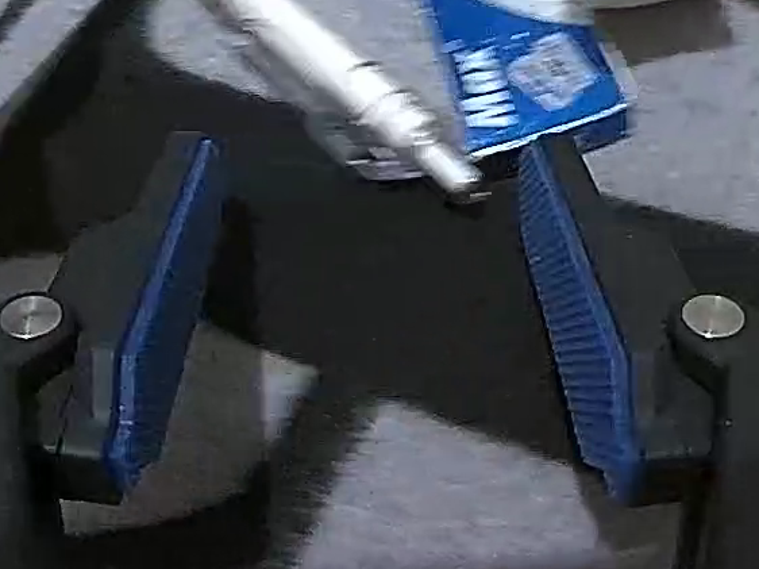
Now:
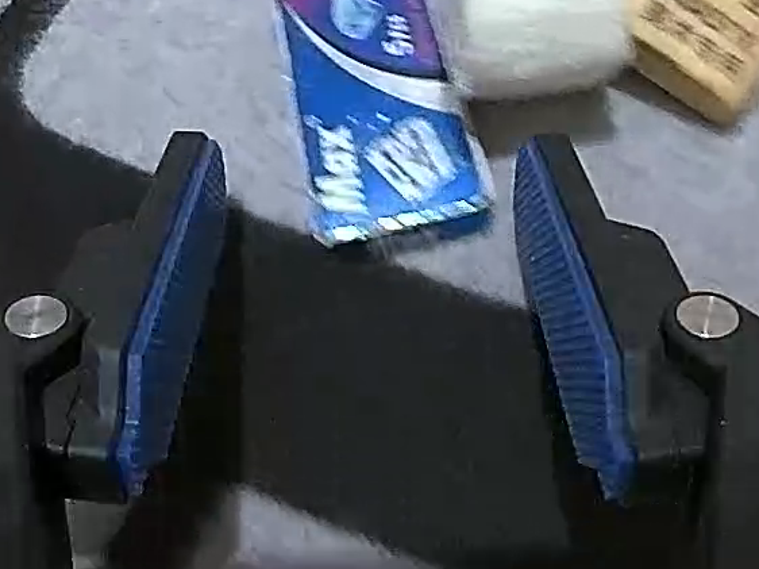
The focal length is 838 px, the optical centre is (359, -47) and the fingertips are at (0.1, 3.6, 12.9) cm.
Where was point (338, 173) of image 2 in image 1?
[480, 92]
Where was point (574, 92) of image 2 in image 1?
out of view
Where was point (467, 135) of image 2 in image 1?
[601, 44]
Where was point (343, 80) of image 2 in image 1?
[474, 5]
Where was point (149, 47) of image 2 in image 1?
out of view
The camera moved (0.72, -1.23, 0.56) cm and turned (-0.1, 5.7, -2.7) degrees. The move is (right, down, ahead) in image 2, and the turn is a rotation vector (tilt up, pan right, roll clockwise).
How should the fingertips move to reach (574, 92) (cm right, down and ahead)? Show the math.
In image 1: out of view, so can't triangulate
Depth by eye ≈ 13.7 cm
Right of the camera = (x - centre x) · depth / focal length = (574 - 359) · 13.7 / 838 = 3.5 cm
Down from the camera = (y - centre y) · depth / focal length = (92 - (-47)) · 13.7 / 838 = 2.3 cm
From the fingertips = (right, down, depth) - fingertips = (3.5, 2.3, 13.7) - (0.1, 3.6, 12.9) = (3.4, -1.3, 0.8) cm
Between the fingers? maybe
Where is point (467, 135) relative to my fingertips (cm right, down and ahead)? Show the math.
In image 1: (601, 44)
Lens distortion: small
Without the rotation = (601, 44) rotated by (0.1, -5.7, 2.7) degrees = (509, 50)
Shift in y = 50 - 135 = -85 px
Pixels from centre = 50 - (-47) = 97 px
Depth = (focal length · move down - pixels from centre · move ahead) / shift = (838 · (-1.23) - 97 · 0.56) / (-85) = (-1030.74 - 54.32) / (-85) = -1085.06 / (-85) = 12.8 cm
Right of the camera = (x - centre x) · depth / focal length = (467 - 359) · 12.8 / 838 = 1.6 cm
Down from the camera = (y - centre y) · depth / focal length = (135 - (-47)) · 12.8 / 838 = 2.8 cm
From the fingertips = (right, down, depth) - fingertips = (1.6, 2.8, 12.8) - (0.1, 3.6, 12.9) = (1.5, -0.8, -0.1) cm
Between the fingers? yes
